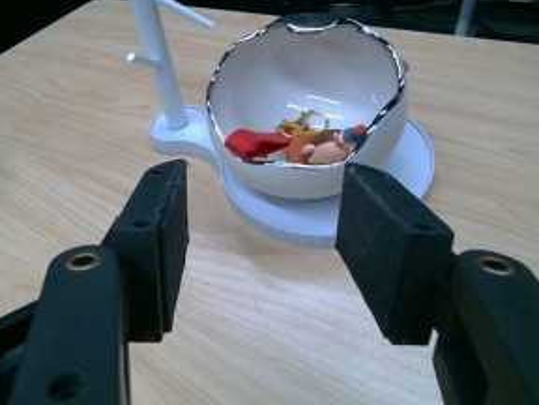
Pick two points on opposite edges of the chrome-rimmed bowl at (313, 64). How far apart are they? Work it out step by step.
True size ≈ 12.4 cm
Opposite edges: (306, 15), (306, 197)
Size in pixels = 197 - 15 = 182 px
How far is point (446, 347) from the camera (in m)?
0.07
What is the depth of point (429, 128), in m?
0.35
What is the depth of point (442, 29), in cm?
169.9
